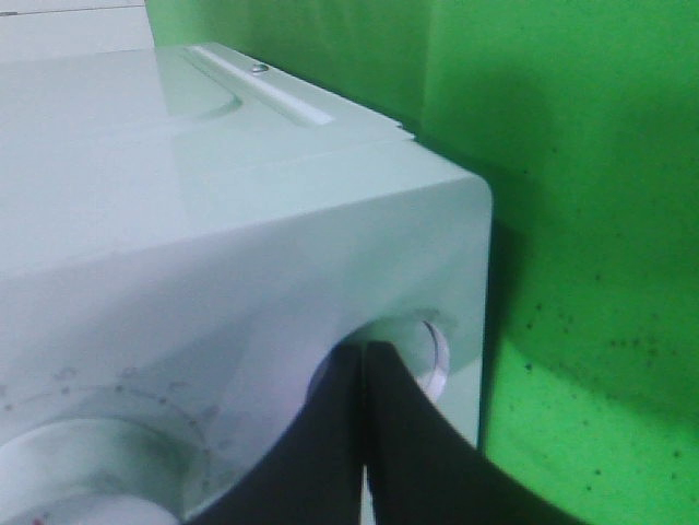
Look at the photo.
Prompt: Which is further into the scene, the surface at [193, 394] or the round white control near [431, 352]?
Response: Probably the round white control near [431, 352].

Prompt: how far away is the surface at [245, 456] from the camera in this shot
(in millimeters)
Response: Roughly 109 mm.

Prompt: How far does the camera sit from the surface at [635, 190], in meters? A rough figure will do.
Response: Close to 0.10 m.

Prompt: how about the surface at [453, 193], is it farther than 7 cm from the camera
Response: Yes.

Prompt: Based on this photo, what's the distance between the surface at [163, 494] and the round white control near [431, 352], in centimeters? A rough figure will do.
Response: 6 cm

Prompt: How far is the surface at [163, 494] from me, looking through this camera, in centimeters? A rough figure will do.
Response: Roughly 9 cm from the viewpoint.

